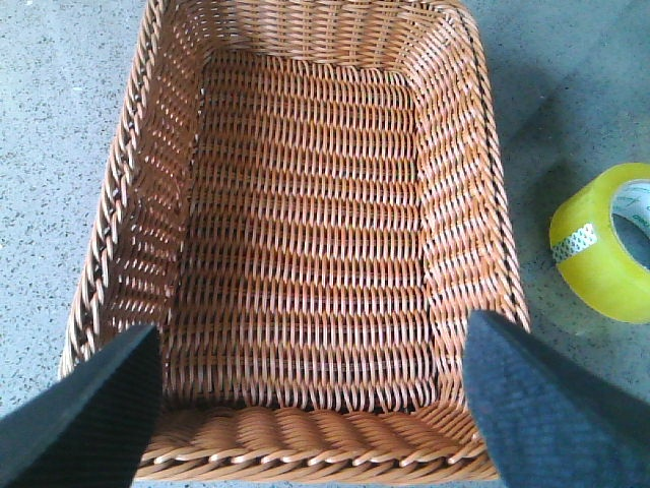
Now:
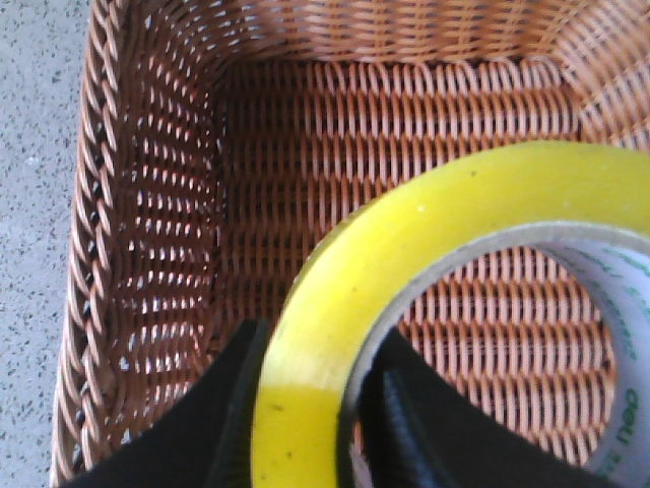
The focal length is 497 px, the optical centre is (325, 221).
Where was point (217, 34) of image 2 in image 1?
[212, 28]
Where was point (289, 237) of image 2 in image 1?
[242, 142]
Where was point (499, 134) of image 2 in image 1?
[369, 105]
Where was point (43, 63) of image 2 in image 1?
[94, 37]
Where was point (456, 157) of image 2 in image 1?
[344, 112]
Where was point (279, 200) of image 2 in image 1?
[238, 123]
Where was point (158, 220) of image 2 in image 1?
[168, 107]
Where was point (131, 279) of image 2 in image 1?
[151, 126]
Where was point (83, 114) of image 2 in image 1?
[138, 38]
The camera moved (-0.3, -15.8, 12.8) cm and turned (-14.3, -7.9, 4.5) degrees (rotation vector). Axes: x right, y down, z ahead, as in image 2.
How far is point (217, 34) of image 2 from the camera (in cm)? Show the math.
In image 1: (212, 28)
Lens distortion: small
With the camera's turn undone = (212, 28) rotated by (14.3, 7.9, -4.5) degrees = (250, -118)
Parallax in y = -118 - 34 = -152 px
Pixels from centre = -118 - 221 = -339 px
Depth = (focal length · move down - pixels from centre · move ahead) / parallax = (497 · (-15.8) - (-339) · 12.8) / (-152) = (-7852.6 - (-4339.2)) / (-152) = -3513.4 / (-152) = 23.1 cm
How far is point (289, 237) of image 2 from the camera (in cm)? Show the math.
In image 1: (242, 142)
Lens distortion: small
With the camera's turn undone = (242, 142) rotated by (14.3, 7.9, -4.5) degrees = (297, 14)
Parallax in y = 14 - 237 = -223 px
Pixels from centre = 14 - 221 = -207 px
Depth = (focal length · move down - pixels from centre · move ahead) / parallax = (497 · (-15.8) - (-207) · 12.8) / (-223) = (-7852.6 - (-2649.6)) / (-223) = -5203 / (-223) = 23.3 cm
